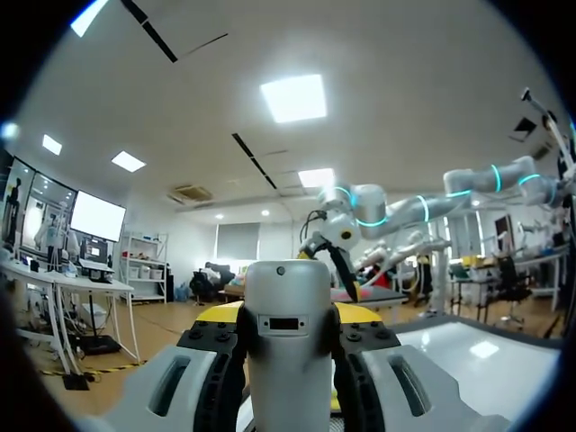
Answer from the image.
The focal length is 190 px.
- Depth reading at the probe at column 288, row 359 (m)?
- Approximately 0.08m.
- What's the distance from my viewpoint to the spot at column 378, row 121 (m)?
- Approximately 1.95m.
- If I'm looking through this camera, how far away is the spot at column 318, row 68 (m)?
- Approximately 1.32m.
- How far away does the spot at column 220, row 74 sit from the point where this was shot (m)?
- Approximately 1.30m.
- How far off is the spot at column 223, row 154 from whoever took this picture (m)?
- Approximately 2.62m.
